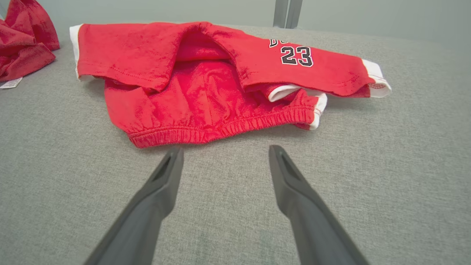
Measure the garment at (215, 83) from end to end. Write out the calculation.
Real size ≈ 31.2 cm
Edges: (105, 85), (385, 80)
Size in the image = √((385 - 105)² + (85 - 80)²) = 280 px
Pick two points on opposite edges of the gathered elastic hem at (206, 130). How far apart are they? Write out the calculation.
Real size ≈ 17.4 cm
Edges: (133, 142), (314, 114)
Size in the image = √((314 - 133)² + (142 - 114)²) = 183 px
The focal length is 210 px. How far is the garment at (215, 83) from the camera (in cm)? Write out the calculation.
Depth = focal length × real size / size in the image = 210 × 31.2 / 280 = 23.4 cm
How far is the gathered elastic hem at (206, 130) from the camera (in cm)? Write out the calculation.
Depth = focal length × real size / size in the image = 210 × 17.4 / 183 = 20.0 cm
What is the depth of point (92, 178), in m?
0.214
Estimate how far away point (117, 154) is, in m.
0.227
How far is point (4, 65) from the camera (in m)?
0.316
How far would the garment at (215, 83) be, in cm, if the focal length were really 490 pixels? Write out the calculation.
Depth = focal length × real size / size in the image = 490 × 31.2 / 280 = 54.6 cm
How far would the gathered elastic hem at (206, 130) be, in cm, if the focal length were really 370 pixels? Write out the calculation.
Depth = focal length × real size / size in the image = 370 × 17.4 / 183 = 35.2 cm
